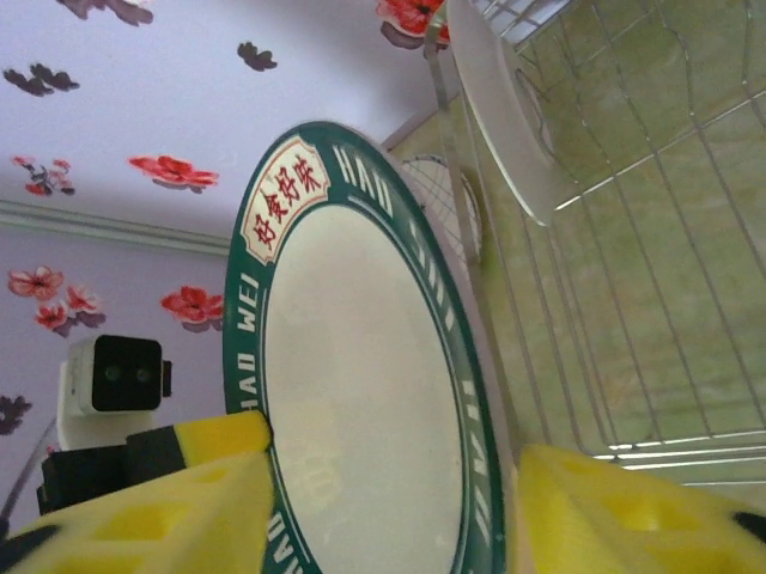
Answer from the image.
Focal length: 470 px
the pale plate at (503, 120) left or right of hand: Right.
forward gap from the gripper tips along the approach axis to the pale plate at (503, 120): 23.9 centimeters.
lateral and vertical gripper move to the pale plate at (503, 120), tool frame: Right: 7.1 centimeters; up: 4.6 centimeters.
